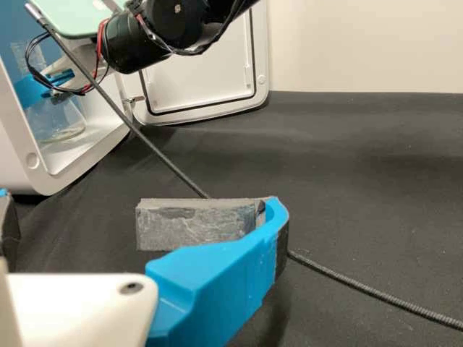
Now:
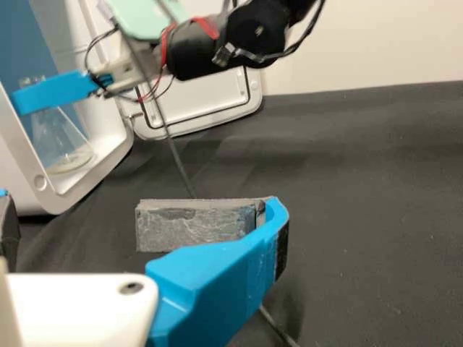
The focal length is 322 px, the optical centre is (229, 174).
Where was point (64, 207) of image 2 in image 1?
[55, 188]
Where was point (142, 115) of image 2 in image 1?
[143, 99]
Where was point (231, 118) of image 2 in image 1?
[236, 110]
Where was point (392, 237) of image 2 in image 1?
[400, 250]
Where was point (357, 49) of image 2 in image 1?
[369, 52]
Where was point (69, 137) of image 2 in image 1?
[65, 115]
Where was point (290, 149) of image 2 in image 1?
[295, 148]
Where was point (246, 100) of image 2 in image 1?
[252, 93]
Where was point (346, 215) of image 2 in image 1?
[353, 223]
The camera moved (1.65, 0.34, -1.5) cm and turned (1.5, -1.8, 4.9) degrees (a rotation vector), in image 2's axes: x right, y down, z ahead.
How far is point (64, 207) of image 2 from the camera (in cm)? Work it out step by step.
In image 1: (55, 188)
Lens distortion: small
Without the rotation = (55, 188) rotated by (-1.5, 1.8, -4.9) degrees = (70, 210)
Parallax in x = 70 − 64 = 6 px, too small to triangulate
Estimated depth ≈ 44.4 cm
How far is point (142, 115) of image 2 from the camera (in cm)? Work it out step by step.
In image 1: (143, 99)
Lens distortion: small
Without the rotation = (143, 99) rotated by (-1.5, 1.8, -4.9) degrees = (149, 115)
Parallax in x = 149 − 142 = 7 px, too small to triangulate
Estimated depth ≈ 62.1 cm
